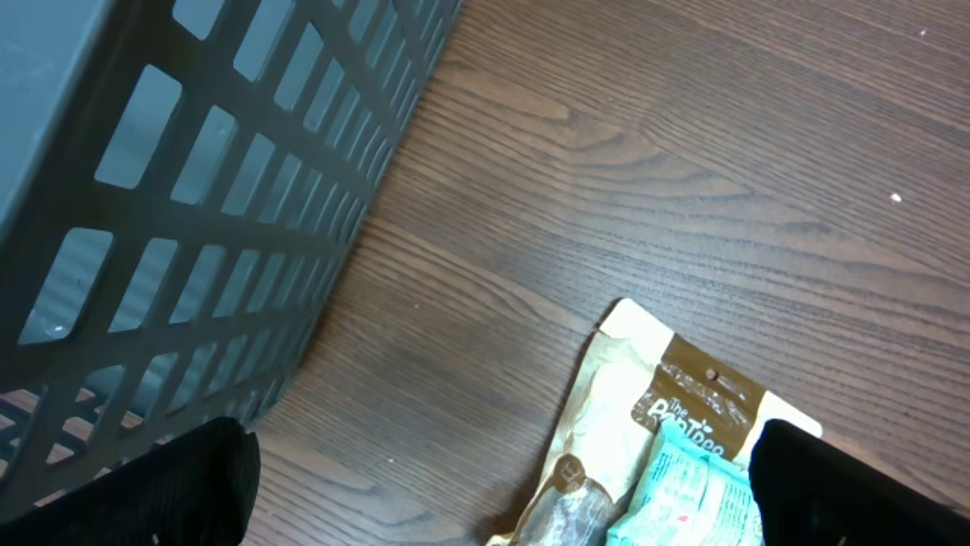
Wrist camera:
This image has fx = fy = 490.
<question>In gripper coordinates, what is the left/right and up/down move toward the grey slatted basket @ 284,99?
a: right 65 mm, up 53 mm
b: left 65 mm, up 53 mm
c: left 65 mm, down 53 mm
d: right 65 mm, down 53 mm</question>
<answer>b</answer>
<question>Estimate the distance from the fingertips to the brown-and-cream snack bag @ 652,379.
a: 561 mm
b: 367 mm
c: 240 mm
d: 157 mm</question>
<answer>c</answer>
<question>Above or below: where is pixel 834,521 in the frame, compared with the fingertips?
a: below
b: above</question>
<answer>a</answer>
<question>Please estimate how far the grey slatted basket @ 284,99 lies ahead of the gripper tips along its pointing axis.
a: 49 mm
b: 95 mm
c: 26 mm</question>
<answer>b</answer>
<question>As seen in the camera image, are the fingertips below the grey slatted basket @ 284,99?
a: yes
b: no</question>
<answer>a</answer>
